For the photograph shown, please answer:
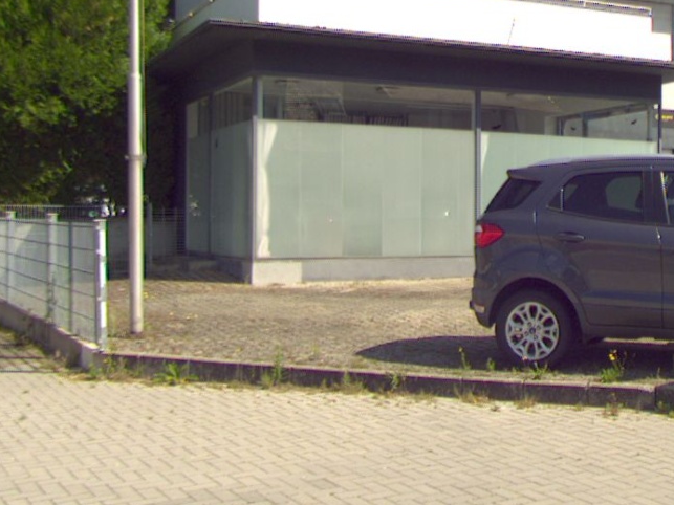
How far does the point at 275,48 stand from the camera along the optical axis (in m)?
15.5

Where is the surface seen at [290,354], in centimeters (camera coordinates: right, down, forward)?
(-37, 83, 903)

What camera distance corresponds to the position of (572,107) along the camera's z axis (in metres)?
20.4

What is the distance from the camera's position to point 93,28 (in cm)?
1846

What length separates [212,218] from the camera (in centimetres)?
2054

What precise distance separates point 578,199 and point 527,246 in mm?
1477

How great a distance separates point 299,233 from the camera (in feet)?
51.9

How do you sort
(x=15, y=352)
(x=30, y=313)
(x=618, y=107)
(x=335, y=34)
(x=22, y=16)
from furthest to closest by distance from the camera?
1. (x=618, y=107)
2. (x=22, y=16)
3. (x=335, y=34)
4. (x=30, y=313)
5. (x=15, y=352)

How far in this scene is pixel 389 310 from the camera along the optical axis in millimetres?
11796

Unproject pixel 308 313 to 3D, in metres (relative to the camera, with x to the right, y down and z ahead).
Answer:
(-0.28, 0.66, 11.75)

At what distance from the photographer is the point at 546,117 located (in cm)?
2133

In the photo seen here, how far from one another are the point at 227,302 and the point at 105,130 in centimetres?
730

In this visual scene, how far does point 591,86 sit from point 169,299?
8205 millimetres

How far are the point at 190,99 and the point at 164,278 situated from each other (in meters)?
3.97

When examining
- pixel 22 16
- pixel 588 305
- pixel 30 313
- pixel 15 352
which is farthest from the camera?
pixel 22 16

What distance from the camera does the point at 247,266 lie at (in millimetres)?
15814

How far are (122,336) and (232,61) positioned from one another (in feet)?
23.4

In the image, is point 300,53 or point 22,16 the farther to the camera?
point 22,16

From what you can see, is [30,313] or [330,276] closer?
[30,313]

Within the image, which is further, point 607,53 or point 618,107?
point 618,107

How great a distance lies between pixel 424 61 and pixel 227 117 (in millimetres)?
4804

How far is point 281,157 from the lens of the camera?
15.7m

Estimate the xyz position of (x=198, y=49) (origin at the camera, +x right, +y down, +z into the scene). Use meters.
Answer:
(-2.10, -3.04, 16.47)
